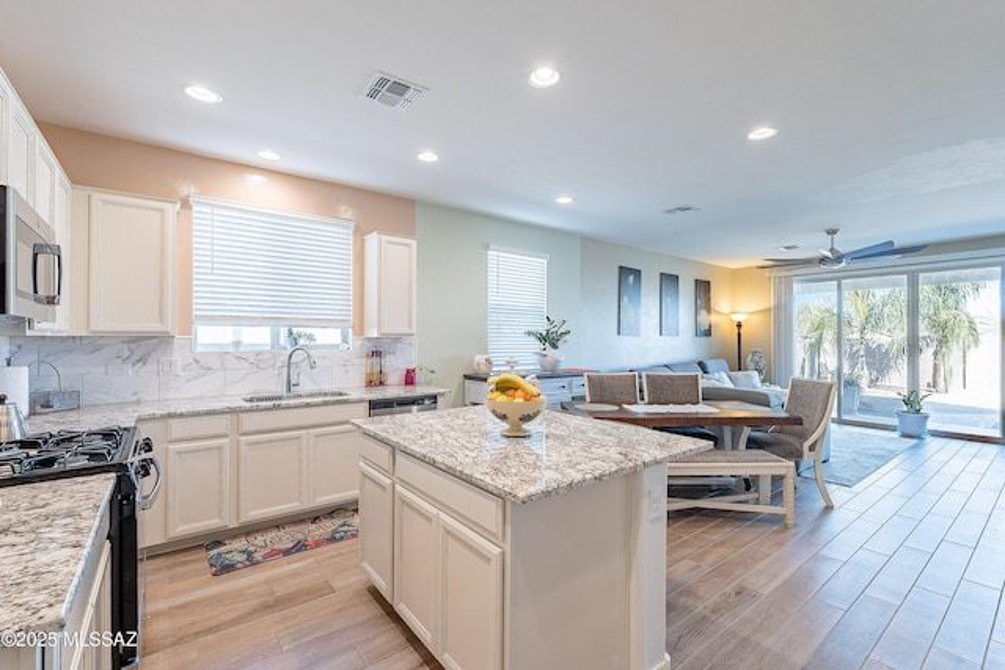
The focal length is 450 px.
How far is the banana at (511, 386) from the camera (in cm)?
203.7
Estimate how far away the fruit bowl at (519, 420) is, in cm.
198.8
